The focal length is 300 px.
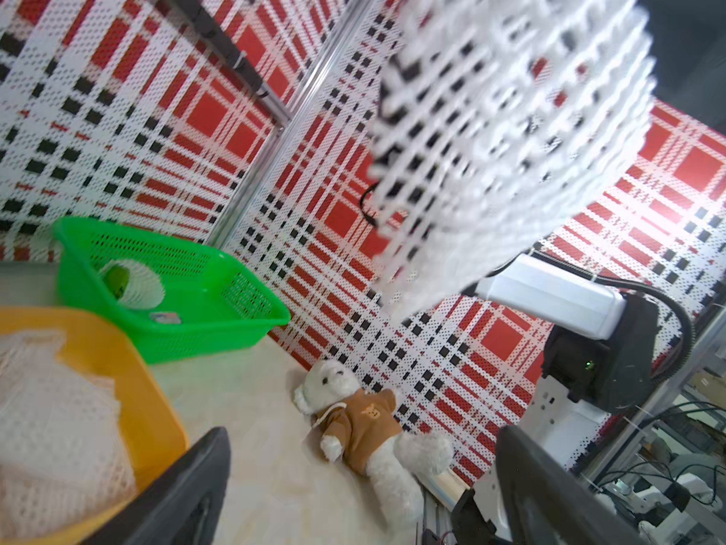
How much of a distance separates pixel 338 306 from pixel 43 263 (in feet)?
1.85

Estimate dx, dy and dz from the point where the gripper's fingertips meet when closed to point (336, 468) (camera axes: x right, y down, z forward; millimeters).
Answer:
(-45, 268, 436)

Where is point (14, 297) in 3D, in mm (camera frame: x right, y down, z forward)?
(-469, 31, 411)

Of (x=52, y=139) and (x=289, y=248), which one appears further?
(x=289, y=248)

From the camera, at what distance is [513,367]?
2.346 feet

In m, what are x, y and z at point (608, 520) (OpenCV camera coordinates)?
(0.048, 0.046, 0.061)

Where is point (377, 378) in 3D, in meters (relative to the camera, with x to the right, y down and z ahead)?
(0.038, 0.250, 0.775)

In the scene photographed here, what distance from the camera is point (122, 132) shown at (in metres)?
0.51

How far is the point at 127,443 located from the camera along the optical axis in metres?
0.34

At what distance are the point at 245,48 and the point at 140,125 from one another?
0.789 feet

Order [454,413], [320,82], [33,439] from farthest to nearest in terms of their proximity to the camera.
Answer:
[320,82], [454,413], [33,439]

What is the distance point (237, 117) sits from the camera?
678 millimetres

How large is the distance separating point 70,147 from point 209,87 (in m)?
0.25

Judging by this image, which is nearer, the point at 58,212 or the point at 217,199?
the point at 58,212

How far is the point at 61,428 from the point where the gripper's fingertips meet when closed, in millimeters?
314

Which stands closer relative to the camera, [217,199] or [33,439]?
[33,439]

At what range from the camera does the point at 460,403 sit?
737mm

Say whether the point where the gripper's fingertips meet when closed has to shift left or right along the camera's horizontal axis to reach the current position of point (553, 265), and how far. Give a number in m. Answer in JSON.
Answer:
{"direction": "right", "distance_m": 0.215}

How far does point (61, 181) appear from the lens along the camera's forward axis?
0.49 meters

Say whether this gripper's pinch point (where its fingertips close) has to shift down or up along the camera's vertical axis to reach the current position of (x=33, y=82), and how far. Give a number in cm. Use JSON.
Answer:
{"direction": "up", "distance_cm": 27.9}

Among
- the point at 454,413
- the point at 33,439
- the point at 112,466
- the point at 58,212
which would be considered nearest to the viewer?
the point at 33,439

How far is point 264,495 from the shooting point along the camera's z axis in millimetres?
405

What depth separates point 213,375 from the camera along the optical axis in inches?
20.82

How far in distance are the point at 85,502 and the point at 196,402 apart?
0.654 feet

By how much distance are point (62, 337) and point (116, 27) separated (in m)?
0.40

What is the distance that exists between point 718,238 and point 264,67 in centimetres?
102.7

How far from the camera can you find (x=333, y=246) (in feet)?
2.62
